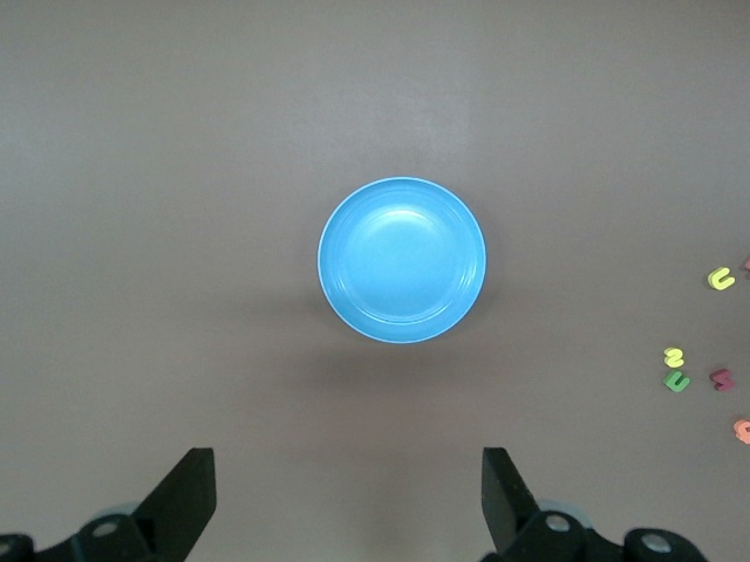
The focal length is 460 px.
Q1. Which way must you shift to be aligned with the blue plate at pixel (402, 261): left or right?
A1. right

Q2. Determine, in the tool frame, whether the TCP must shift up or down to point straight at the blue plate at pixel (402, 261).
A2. up

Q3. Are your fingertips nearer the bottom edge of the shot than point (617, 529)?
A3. no

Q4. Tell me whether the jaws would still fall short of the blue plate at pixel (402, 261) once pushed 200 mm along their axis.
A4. yes

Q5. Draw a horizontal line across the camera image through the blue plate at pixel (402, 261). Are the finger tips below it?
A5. yes

